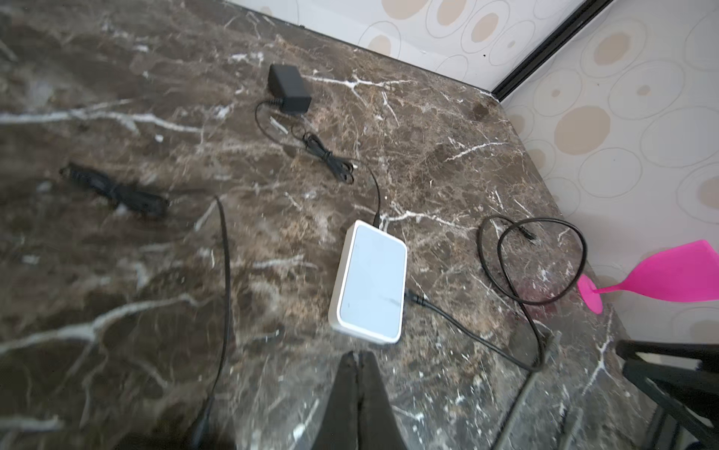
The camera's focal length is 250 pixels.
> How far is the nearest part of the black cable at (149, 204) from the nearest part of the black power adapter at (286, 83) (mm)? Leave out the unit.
161
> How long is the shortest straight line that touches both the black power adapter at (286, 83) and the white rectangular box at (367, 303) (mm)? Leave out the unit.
153
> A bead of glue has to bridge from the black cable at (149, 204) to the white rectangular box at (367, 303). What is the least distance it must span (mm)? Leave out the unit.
153
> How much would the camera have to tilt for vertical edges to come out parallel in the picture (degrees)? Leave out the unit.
52
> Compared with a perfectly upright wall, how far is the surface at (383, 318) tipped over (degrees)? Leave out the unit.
88
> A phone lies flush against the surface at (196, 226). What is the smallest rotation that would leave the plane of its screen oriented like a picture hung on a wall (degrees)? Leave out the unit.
90
